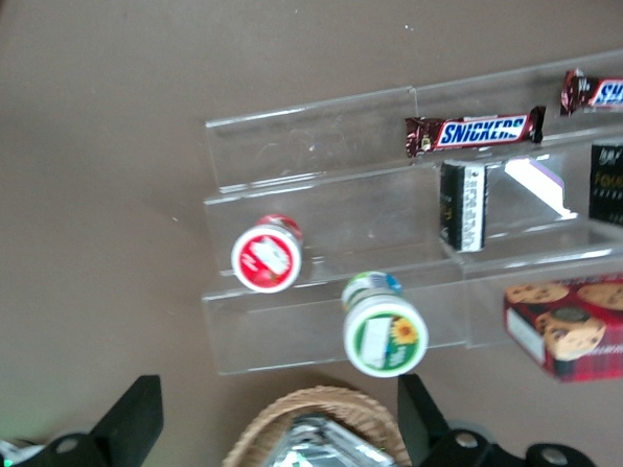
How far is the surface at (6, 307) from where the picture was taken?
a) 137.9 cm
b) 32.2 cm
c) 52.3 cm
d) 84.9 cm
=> c)
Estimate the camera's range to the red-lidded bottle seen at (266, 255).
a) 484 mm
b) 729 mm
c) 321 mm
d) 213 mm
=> c)
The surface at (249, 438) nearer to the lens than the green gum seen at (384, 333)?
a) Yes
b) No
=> b)
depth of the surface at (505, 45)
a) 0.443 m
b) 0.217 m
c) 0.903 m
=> a)
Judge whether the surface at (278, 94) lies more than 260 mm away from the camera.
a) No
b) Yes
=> b)
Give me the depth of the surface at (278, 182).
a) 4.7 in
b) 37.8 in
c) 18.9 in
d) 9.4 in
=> c)
